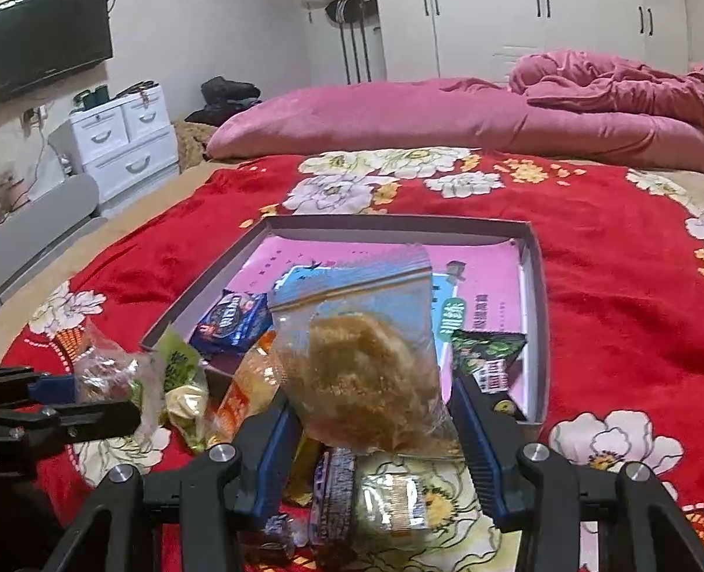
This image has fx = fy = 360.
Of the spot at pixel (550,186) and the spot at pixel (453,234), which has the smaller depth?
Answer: the spot at pixel (453,234)
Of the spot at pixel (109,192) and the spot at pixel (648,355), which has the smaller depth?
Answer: the spot at pixel (648,355)
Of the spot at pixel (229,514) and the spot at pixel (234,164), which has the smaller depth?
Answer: the spot at pixel (229,514)
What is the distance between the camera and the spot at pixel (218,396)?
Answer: 24.0 cm
